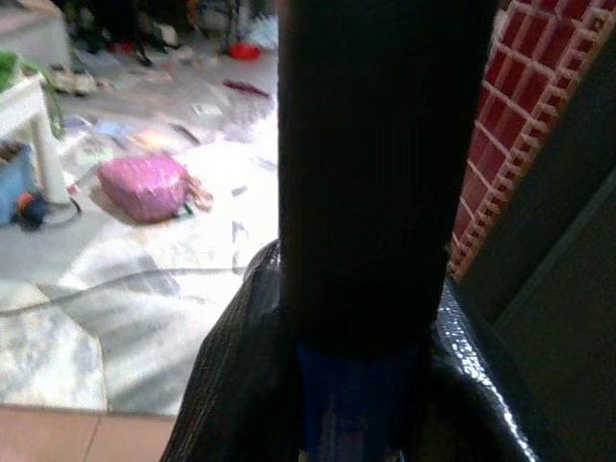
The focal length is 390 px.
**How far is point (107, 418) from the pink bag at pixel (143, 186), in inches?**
26.2

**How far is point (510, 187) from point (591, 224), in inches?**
5.2

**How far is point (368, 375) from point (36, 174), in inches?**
59.4

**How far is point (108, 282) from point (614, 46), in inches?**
44.4

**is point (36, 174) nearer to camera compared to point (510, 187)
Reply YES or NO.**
NO

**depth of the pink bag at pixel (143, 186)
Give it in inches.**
47.9

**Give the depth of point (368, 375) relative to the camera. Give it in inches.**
2.4

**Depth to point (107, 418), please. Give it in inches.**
32.0

